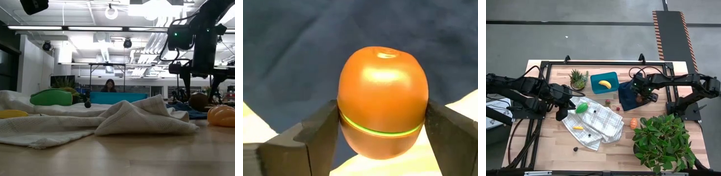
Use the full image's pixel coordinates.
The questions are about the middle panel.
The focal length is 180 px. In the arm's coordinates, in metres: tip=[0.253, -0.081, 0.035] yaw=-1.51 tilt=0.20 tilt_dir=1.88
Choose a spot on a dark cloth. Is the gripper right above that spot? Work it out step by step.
Dark cloth: pixel (351, 25)
Where the gripper would land: (384, 106)
Offset right in the image ≈ -0.029 m
Offset up in the image ≈ 0.042 m
Image right, in the arm's axes = (cos(yaw), sin(yaw)) = (cos(-1.51), sin(-1.51)) = (0.061, -0.998)
Image up, in the arm's axes = (-sin(yaw), cos(yaw)) = (0.998, 0.061)
Move = offset right × image right + offset up × image up = -0.029 × (0.061, -0.998) + 0.042 × (0.998, 0.061) = (0.040, 0.032) m
Target = tip + move = (0.253, -0.081) + (0.040, 0.032) = (0.293, -0.049) m
Distance to move = √(0.040² + 0.032²) = 0.051 m
Lined up (within 0.02 m)? 0.051 ≥ 0.02, so no
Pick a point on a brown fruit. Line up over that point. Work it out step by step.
Brown fruit: pixel (383, 100)
Where the gripper would land: (384, 106)
Offset right in the image ≈ 0.002 m
Offset up in the image ≈ 0.017 m
Image right, in the arm's axes = (cos(yaw), sin(yaw)) = (cos(-1.51), sin(-1.51)) = (0.061, -0.998)
Image up, in the arm's axes = (-sin(yaw), cos(yaw)) = (0.998, 0.061)
Move = offset right × image right + offset up × image up = 0.002 × (0.061, -0.998) + 0.017 × (0.998, 0.061) = (0.017, -0.001) m
Target = tip + move = (0.253, -0.081) + (0.017, -0.001) = (0.270, -0.082) m
Distance to move = √(0.017² + (-0.001)²) = 0.017 m
Already lined up (within 0.02 m)? 0.017 < 0.02, so yes
